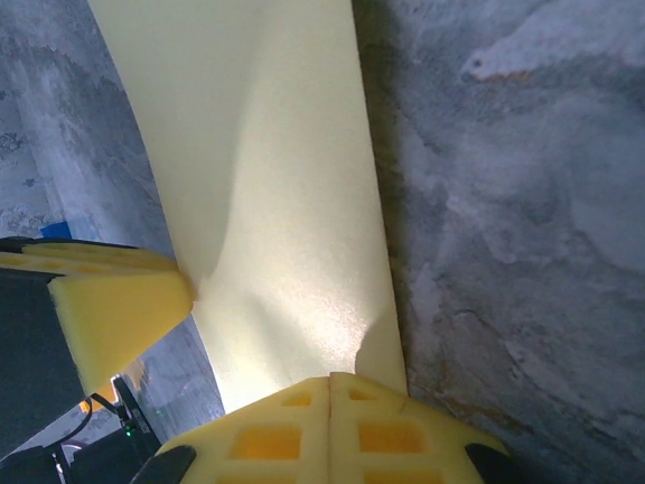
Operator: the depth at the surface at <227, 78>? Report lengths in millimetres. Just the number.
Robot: 92
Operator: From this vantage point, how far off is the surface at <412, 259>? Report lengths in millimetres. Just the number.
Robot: 67
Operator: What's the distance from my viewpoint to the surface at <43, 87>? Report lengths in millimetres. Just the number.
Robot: 316
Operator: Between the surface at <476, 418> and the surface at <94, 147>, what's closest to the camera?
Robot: surface at <476, 418>
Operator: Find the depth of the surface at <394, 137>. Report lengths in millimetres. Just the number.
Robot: 62
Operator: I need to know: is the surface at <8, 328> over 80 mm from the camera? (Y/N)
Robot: Y
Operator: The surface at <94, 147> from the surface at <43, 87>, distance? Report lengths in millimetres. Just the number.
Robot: 134
